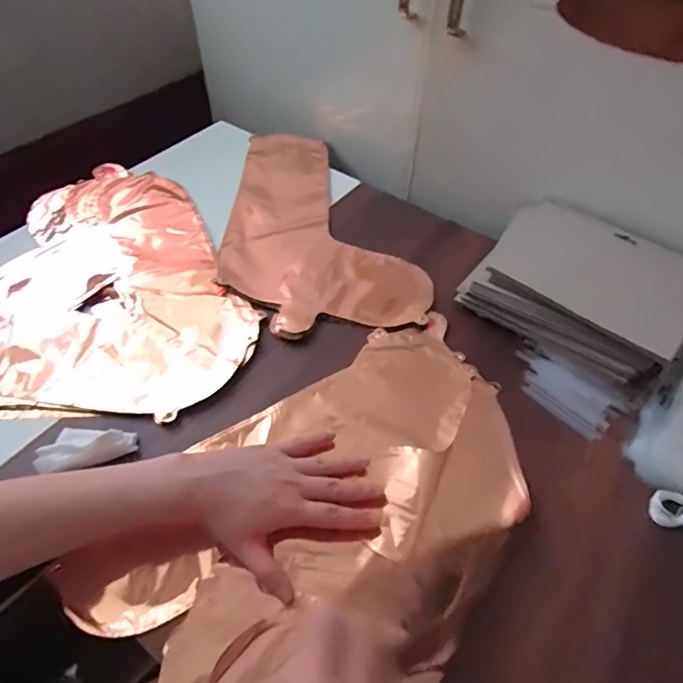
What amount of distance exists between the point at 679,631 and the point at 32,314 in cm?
65.6

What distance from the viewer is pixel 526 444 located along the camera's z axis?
472 mm

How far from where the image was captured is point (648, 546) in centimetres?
41.3

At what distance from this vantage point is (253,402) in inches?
19.23

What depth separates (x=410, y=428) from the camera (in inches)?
18.79

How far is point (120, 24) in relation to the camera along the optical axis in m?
0.99

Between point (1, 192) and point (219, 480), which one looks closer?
point (219, 480)

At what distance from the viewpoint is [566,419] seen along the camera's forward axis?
48.7 centimetres

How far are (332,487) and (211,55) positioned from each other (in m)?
0.94

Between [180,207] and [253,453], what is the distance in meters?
0.39

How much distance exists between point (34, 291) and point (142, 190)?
0.22 metres

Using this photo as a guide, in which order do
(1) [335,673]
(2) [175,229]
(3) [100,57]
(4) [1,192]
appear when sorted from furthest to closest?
1. (3) [100,57]
2. (4) [1,192]
3. (2) [175,229]
4. (1) [335,673]

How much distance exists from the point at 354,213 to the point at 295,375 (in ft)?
0.93

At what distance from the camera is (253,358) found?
51.9cm

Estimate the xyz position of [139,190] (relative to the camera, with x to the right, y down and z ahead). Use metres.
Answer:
(-0.282, -0.212, 0.700)

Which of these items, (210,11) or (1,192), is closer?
(1,192)

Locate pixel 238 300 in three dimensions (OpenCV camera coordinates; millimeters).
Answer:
(-117, -47, 572)

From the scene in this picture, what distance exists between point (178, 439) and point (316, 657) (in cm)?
26.0

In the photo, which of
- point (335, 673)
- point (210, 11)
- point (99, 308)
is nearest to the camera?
point (335, 673)

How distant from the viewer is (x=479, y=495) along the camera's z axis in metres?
0.44

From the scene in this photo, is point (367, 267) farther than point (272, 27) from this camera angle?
No

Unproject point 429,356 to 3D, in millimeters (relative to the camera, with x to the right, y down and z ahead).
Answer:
(92, 15, 521)

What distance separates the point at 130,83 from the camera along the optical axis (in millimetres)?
1123
